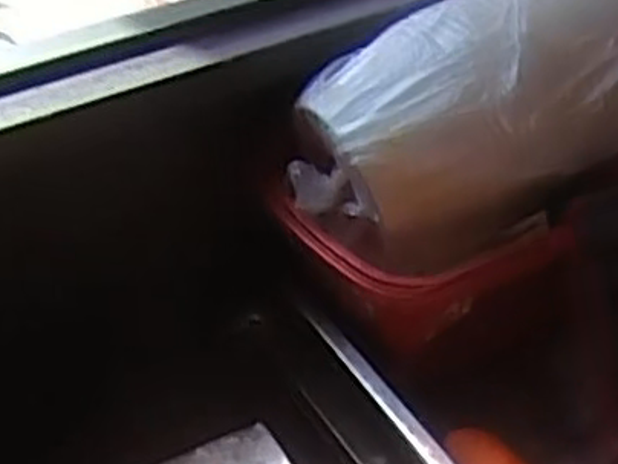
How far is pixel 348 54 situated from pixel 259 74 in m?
0.056

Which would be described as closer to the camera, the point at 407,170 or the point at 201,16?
the point at 407,170

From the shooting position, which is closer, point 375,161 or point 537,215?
point 375,161

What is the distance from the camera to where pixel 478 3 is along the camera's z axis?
59.5 cm

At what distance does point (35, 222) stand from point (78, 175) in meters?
0.036

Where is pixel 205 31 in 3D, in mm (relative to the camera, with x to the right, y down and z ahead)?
(-62, -119, 607)

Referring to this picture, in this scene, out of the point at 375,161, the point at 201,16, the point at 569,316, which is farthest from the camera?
the point at 569,316

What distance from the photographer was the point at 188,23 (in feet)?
1.998

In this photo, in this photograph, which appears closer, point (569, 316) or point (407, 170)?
point (407, 170)

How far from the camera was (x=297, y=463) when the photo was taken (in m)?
0.610

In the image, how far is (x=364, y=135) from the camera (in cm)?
55.6

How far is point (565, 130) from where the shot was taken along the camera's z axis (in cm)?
57.0

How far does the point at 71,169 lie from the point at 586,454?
0.421m

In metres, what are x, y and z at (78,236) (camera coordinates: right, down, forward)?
(-0.134, 0.003, 0.584)

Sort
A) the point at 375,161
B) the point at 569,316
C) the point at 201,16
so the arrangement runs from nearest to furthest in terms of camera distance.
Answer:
1. the point at 375,161
2. the point at 201,16
3. the point at 569,316

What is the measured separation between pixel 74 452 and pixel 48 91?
215 mm

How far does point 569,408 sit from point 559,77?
0.262 m

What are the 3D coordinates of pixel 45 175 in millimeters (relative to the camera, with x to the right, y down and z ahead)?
(-147, -31, 562)

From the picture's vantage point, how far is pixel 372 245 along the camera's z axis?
617 millimetres

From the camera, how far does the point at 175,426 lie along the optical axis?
0.619 metres

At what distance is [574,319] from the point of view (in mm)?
689

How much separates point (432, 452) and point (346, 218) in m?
0.150

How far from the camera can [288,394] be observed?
0.632m
